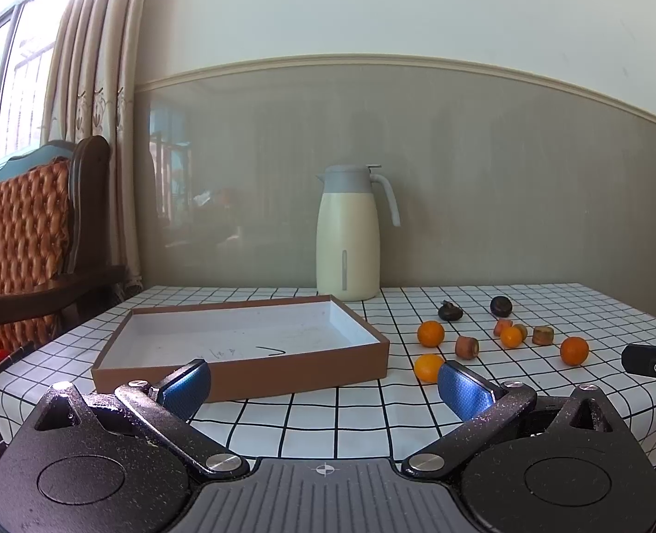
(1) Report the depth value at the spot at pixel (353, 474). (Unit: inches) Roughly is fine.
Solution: Around 2 in
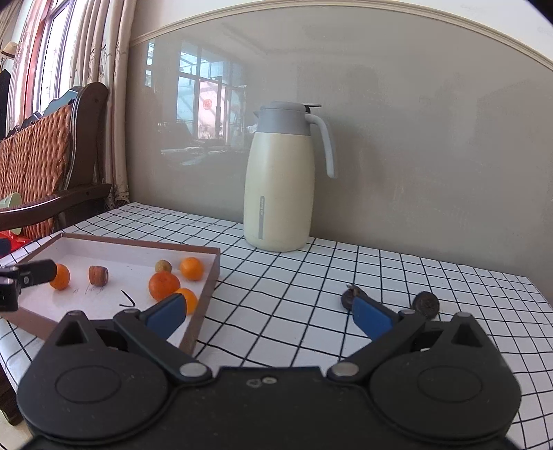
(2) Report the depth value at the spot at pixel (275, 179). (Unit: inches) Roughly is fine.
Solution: Around 17 in
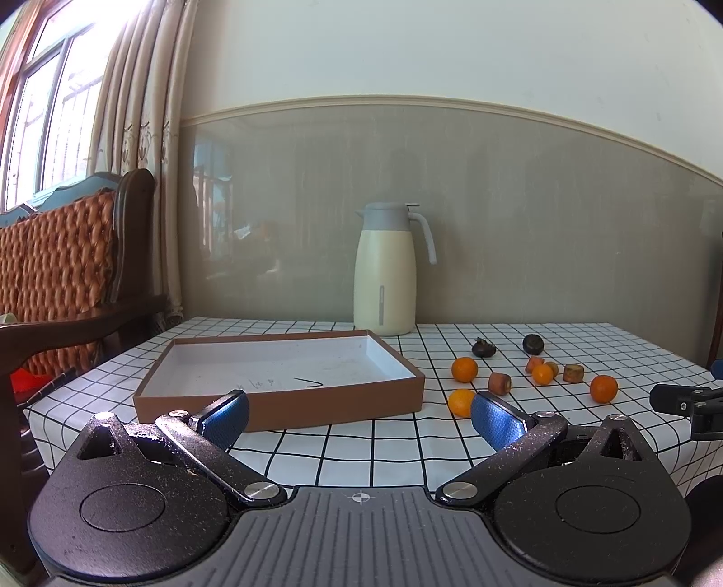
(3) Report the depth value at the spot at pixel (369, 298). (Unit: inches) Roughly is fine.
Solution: Around 27 in
